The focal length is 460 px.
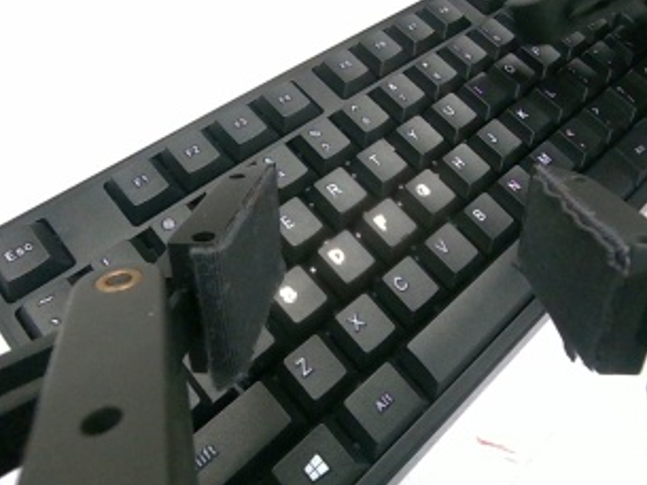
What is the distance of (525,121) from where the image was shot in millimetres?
168

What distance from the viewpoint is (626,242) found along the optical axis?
0.071m

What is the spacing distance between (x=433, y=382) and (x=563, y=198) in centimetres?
6.4

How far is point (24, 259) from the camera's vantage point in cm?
13.7

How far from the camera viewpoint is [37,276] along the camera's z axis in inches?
5.39

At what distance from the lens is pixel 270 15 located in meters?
0.218

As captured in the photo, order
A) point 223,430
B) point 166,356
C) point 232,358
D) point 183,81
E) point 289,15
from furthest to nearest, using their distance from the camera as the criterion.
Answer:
point 289,15, point 183,81, point 223,430, point 232,358, point 166,356

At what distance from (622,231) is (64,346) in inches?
3.48

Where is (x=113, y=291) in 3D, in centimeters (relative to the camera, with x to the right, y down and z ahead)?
(-3.4, 0.8, 7.9)

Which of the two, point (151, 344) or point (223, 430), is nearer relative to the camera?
point (151, 344)

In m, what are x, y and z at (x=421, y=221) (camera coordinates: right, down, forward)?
(0.033, -0.007, 0.151)

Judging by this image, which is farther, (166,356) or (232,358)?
(232,358)

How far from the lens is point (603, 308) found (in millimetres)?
74

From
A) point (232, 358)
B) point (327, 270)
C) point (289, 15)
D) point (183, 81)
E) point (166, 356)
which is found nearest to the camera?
point (166, 356)

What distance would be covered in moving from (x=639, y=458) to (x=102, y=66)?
24.4cm

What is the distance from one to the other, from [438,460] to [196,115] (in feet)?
0.502

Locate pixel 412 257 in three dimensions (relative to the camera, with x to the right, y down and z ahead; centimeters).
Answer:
(2.9, 0.5, 14.5)

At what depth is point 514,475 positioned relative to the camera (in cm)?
13.2

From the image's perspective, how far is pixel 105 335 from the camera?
2.71 inches

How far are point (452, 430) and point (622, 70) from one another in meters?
0.169

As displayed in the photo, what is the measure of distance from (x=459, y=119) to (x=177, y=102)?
0.367 ft

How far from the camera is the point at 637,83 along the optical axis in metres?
0.183

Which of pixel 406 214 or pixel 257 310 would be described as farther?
pixel 406 214
